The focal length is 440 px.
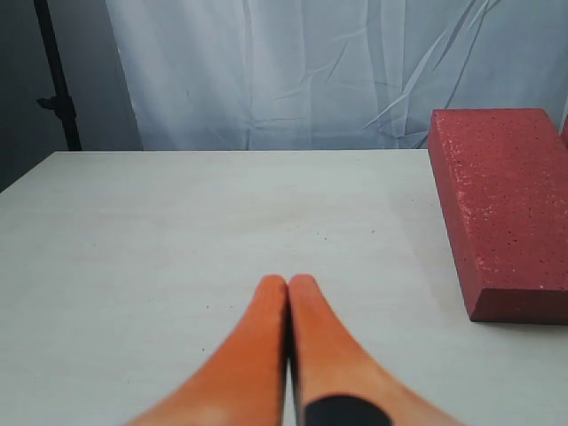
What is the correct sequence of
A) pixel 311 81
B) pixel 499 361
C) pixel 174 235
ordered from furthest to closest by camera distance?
1. pixel 311 81
2. pixel 174 235
3. pixel 499 361

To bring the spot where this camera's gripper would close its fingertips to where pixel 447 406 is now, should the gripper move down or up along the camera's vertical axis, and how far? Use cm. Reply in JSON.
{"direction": "down", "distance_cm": 11.3}

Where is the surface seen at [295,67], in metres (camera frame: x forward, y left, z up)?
(0.691, -0.019, 0.199)

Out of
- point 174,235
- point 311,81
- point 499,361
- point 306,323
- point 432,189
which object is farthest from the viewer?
point 311,81

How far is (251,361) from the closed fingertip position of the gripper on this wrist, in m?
0.045

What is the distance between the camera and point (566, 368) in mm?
322

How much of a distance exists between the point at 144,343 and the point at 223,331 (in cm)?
6.4

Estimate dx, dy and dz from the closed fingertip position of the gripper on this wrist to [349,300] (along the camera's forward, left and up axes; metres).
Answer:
(0.272, -0.058, -0.064)

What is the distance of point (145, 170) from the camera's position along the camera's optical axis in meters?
0.647

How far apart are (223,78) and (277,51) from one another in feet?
0.324

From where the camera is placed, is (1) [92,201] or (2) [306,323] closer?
(2) [306,323]

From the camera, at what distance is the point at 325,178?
0.607m

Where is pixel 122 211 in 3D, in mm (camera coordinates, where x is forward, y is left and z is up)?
(544, 199, -23)

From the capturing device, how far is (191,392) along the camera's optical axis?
0.066m

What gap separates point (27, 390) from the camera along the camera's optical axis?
1.056 feet

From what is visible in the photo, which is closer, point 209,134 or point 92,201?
point 92,201

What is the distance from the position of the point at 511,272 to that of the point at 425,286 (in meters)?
0.082

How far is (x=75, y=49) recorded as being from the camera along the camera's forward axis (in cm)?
70.5

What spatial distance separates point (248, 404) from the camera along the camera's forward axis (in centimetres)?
6.3

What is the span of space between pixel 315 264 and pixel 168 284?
144 millimetres

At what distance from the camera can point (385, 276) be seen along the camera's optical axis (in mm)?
419

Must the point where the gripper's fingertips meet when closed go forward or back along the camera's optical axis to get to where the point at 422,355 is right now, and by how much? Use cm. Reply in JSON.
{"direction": "forward", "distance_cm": 21.8}

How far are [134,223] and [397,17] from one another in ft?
1.540

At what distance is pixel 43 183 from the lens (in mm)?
621

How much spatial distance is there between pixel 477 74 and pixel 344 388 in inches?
28.10

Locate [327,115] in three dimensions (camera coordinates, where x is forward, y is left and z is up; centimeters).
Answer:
(72.8, -7.4, 12.9)

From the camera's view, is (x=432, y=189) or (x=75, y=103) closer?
(x=432, y=189)
